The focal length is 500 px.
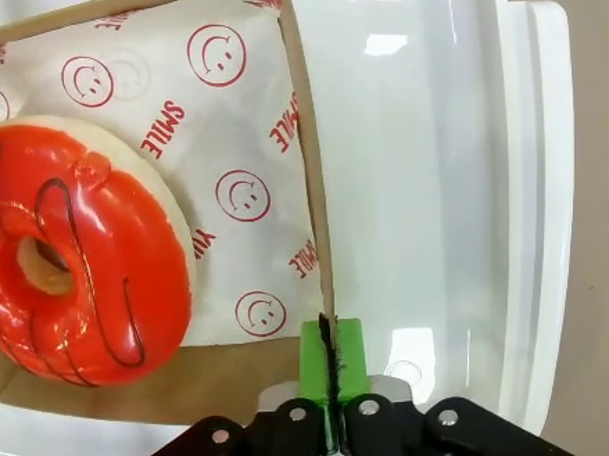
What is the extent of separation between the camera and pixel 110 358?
138mm

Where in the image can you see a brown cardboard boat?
[219,377]

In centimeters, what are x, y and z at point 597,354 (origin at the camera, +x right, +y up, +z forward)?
(11.9, -5.2, 17.6)

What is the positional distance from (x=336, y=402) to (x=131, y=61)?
0.362 feet

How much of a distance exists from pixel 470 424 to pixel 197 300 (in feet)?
0.34

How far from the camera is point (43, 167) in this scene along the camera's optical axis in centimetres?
11.9

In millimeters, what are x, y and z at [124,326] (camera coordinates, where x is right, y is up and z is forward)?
(-50, -28, 134)

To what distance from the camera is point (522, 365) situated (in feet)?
0.48

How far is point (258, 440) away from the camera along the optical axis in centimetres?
9.9

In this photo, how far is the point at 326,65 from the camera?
134 mm

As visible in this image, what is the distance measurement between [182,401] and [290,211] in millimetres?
75

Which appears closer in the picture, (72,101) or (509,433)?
(509,433)

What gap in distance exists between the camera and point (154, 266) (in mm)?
131

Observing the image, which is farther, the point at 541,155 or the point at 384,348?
the point at 384,348

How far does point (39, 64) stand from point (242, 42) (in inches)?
2.56

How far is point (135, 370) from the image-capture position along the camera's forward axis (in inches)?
5.60

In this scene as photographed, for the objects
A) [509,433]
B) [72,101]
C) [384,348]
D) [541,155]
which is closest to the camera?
[509,433]

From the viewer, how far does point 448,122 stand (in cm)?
13.3
